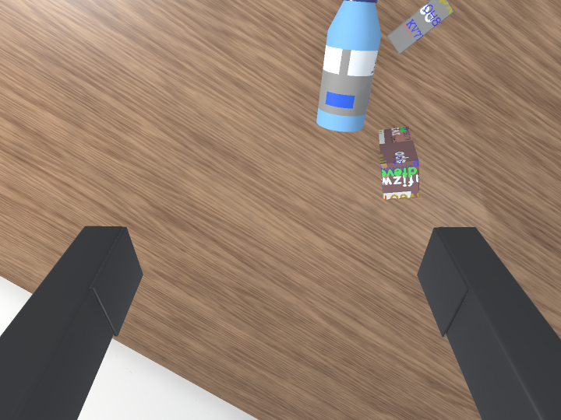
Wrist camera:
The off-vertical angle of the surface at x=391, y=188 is 90 deg.
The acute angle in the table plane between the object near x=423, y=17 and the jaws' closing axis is 42 deg.
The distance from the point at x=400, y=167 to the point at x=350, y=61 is 0.10m.
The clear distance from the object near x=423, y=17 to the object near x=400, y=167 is 0.07m.
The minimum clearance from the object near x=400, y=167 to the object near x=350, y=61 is 0.02m.
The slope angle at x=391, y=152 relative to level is 90 deg.
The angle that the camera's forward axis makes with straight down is 33 deg.
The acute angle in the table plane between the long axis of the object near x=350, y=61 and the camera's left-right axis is 86 deg.
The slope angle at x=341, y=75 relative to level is 11 deg.
